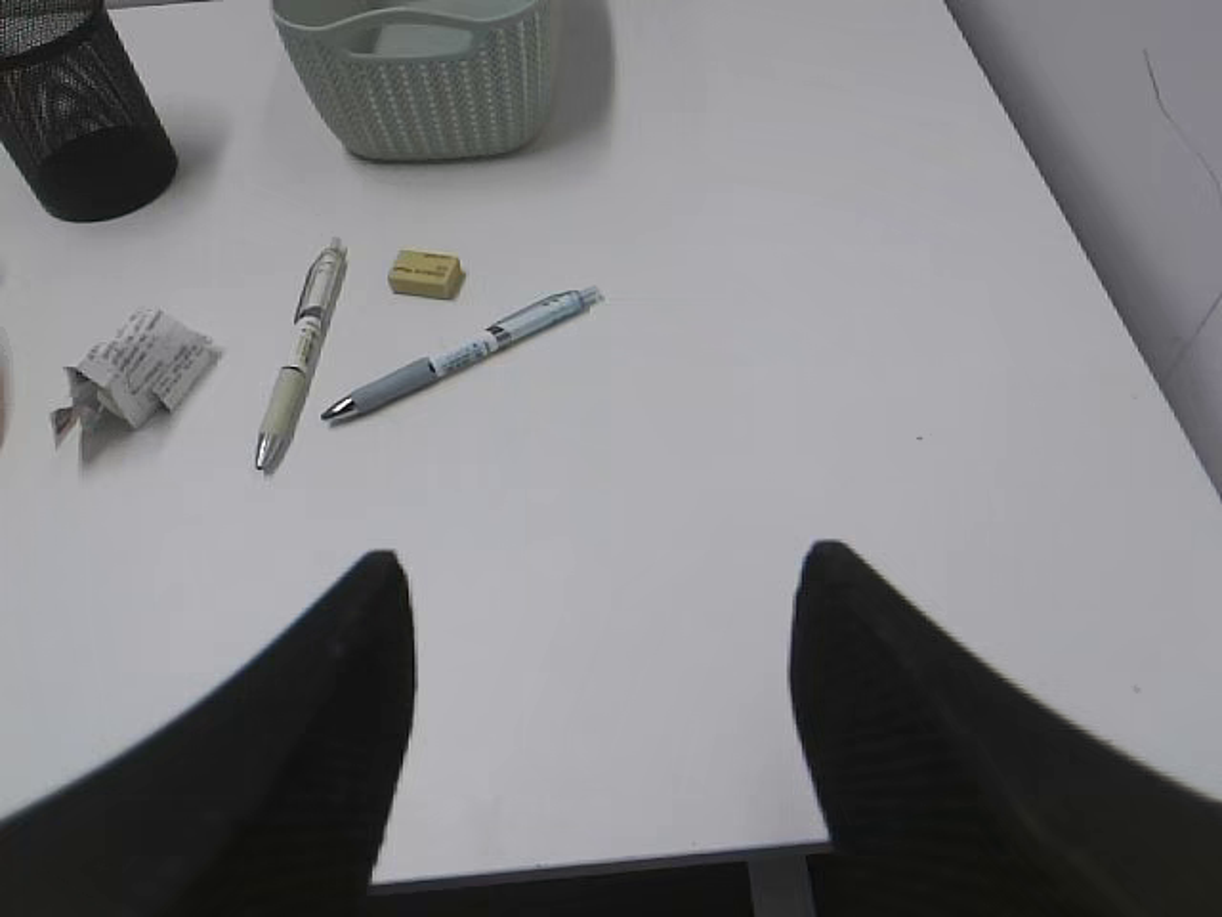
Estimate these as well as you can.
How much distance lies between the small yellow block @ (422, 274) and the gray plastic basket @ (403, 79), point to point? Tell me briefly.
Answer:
Roughly 4.1 inches.
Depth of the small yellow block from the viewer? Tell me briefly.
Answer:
Looks like 18.3 inches.
